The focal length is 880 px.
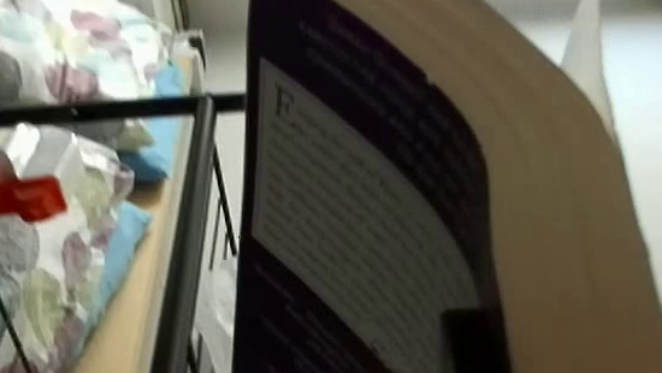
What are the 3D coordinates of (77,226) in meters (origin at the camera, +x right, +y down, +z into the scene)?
(-0.454, 0.075, 1.619)

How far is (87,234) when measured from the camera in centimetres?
163.3

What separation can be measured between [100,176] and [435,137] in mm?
1646

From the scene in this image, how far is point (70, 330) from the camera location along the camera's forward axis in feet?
5.070

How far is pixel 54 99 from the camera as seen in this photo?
78.74 inches

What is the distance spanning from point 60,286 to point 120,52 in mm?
874

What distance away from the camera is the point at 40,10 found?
7.120 ft

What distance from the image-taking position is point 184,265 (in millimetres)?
448

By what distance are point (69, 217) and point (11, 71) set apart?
1.683 ft

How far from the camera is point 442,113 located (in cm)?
15.8

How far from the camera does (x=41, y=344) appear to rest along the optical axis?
146.9 centimetres

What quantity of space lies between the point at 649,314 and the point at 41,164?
1.157ft

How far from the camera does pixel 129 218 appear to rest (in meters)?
1.868

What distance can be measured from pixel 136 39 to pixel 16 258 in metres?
0.991

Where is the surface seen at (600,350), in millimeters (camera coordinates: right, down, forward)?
(38, 23, 122)

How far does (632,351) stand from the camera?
12.2cm

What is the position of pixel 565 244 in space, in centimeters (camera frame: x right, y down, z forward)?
(3.6, 0.9, 13.4)

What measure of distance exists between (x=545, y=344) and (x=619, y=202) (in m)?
0.030
